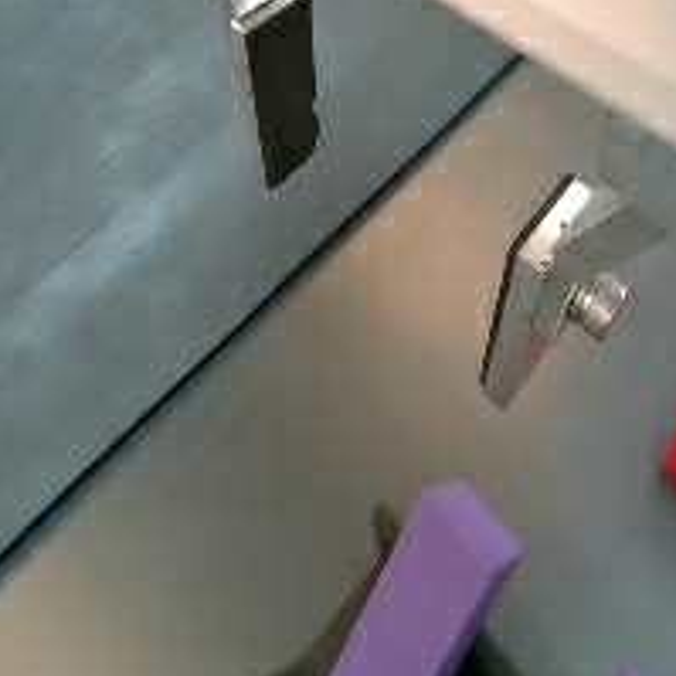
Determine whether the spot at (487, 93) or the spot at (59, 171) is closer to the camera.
the spot at (59, 171)

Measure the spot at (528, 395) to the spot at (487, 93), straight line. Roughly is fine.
0.21m

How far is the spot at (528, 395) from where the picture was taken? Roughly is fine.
0.29m

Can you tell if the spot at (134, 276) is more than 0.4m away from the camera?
no

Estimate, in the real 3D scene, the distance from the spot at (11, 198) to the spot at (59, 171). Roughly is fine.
0.03m

